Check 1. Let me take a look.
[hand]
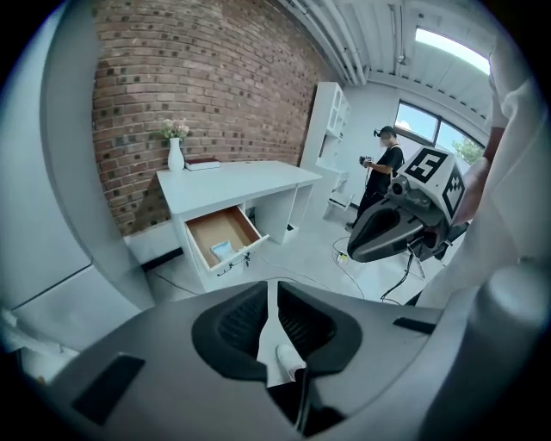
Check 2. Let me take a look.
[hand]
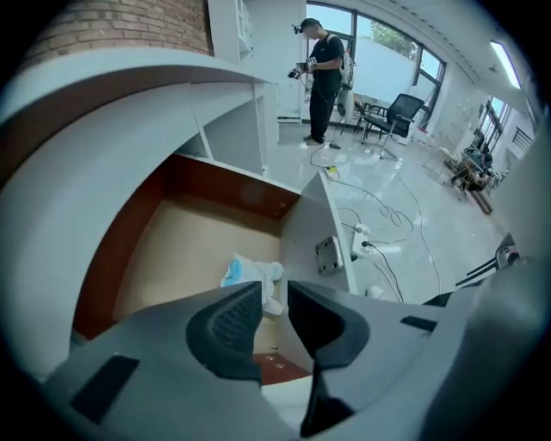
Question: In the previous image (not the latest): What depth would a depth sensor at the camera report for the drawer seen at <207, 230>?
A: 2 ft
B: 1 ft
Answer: A

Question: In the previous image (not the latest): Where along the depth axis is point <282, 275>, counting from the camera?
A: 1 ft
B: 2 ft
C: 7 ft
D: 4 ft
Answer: D

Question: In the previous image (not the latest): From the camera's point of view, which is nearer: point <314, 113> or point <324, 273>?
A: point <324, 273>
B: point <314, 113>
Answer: A

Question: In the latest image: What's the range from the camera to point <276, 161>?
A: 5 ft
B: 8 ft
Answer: A

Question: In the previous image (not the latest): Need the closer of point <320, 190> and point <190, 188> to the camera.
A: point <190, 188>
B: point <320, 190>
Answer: A

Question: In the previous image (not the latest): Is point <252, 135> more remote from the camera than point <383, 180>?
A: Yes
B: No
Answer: B

